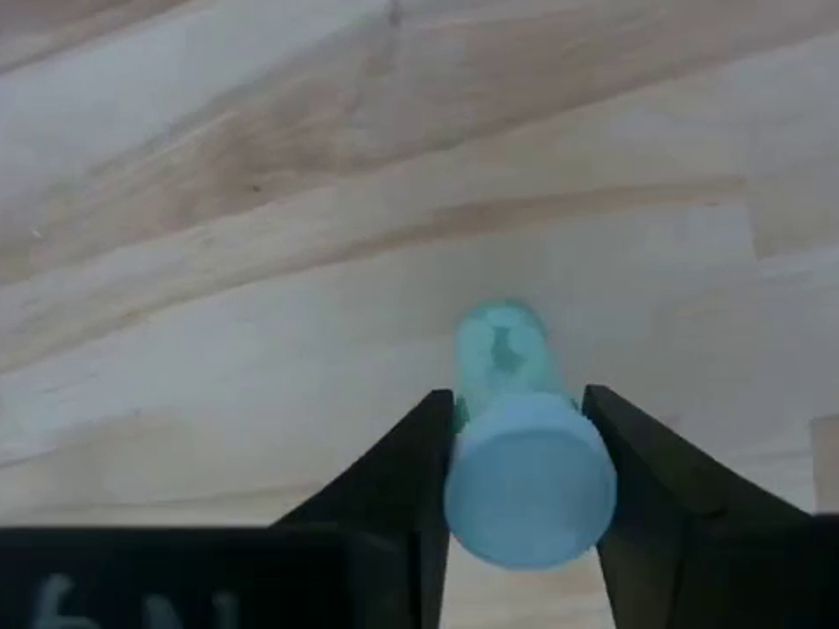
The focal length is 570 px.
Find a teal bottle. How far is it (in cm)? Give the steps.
Location: (514, 444)
Edges: (456, 431), (604, 442)
Size in pixels = √((604 - 456)² + (442 - 431)²) = 148 px
Physical size ≈ 2.1 cm
Distance = focal length · physical size / size in pixels = 570 · 2.1 / 148 = 8.1 cm
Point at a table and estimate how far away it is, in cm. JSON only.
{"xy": [152, 262], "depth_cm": 14.8}
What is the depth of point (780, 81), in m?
0.12
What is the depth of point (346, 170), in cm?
13.5
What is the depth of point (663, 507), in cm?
6.6
